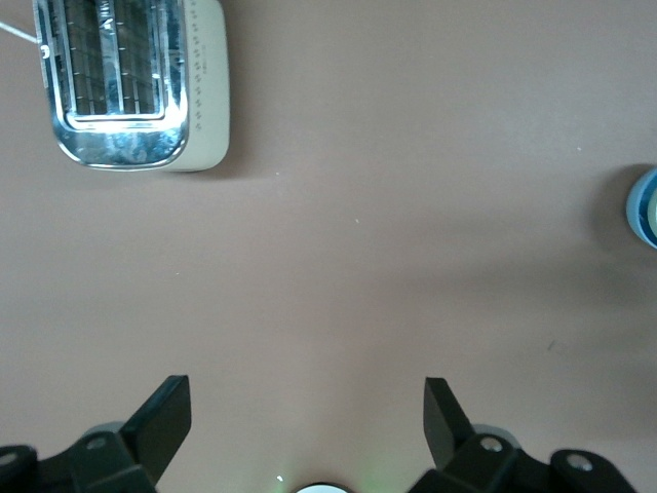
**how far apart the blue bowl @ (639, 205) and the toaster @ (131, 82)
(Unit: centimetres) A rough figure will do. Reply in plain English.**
About 66 centimetres apart.

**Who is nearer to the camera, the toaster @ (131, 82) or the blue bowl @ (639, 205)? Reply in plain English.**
The toaster is closer to the camera.

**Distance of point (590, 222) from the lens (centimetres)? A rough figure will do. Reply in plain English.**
Close to 59 centimetres.

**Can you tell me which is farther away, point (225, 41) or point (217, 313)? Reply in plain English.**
Point (217, 313) is further.

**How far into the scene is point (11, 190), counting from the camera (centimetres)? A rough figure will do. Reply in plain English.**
62 centimetres, roughly.

